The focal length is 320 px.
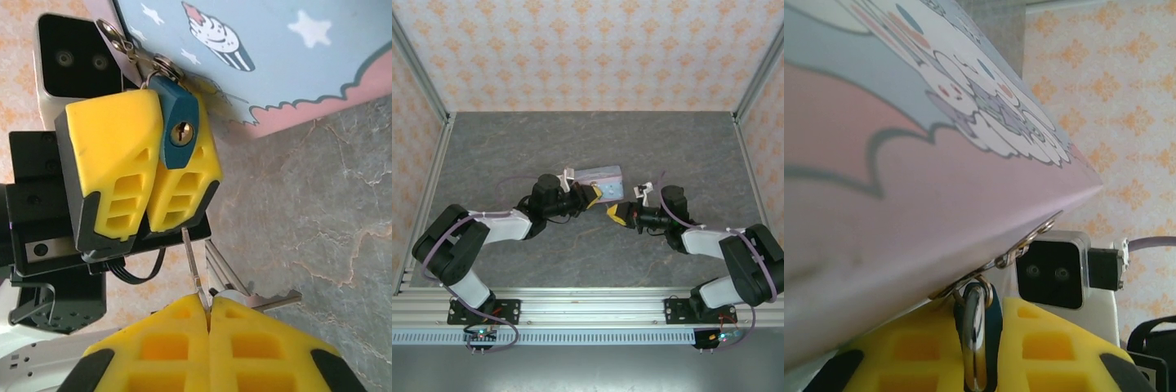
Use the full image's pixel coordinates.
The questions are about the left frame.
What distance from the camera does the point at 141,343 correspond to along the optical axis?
0.227ft

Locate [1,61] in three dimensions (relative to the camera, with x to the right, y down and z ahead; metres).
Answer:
(-0.389, -0.270, 0.652)

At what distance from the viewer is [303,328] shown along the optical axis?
304mm

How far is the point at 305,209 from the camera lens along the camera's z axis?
274mm

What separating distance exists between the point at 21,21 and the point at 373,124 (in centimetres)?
71.8

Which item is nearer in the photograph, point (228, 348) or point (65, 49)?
point (228, 348)

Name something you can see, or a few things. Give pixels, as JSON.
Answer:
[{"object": "small dark blue padlock", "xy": [176, 135]}, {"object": "slim grey key", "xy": [191, 260]}]

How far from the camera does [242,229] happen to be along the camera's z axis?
468 mm

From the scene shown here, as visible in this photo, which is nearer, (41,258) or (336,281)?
(41,258)

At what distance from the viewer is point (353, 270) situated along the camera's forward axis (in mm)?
216

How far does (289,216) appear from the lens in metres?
0.307

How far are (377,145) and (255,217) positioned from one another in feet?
0.777

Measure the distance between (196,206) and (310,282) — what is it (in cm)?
18.4

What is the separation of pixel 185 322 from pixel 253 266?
37.3 cm

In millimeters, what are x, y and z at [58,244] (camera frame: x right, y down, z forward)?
(-74, 26, 176)

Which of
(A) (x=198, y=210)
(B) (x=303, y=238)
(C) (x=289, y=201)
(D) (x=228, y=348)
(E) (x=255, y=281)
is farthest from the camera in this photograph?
(E) (x=255, y=281)

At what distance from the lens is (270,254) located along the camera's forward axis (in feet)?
1.200

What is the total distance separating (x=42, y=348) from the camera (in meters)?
0.425
